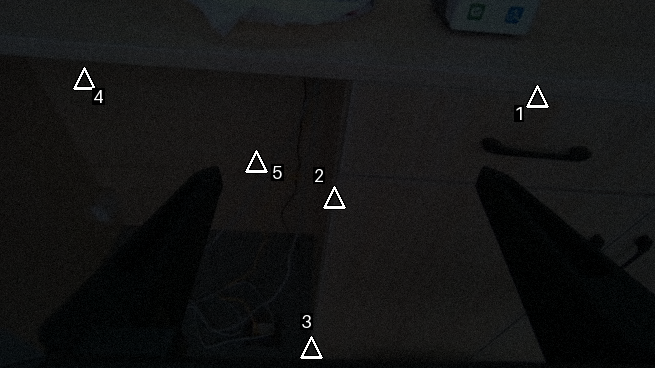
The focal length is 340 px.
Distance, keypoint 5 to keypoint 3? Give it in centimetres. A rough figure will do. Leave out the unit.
55
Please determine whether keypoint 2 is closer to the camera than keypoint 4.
Yes.
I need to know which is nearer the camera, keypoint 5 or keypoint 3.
keypoint 3
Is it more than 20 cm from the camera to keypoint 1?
Yes.
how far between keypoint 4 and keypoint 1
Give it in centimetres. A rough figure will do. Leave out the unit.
99
